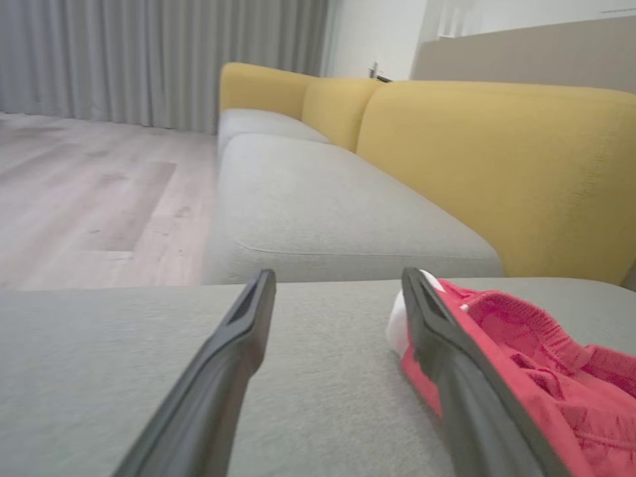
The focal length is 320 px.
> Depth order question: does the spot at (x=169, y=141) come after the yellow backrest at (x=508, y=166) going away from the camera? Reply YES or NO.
YES
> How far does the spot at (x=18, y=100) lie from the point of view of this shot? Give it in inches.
The camera is 109.6 inches from the spot at (x=18, y=100).
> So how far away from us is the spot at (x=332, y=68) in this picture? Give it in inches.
Looks like 115.0 inches.
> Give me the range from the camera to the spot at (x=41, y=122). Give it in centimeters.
The spot at (x=41, y=122) sits about 257.0 centimeters away.
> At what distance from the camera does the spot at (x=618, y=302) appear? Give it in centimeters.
Estimated at 42.5 centimeters.
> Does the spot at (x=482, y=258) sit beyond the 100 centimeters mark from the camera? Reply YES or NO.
NO
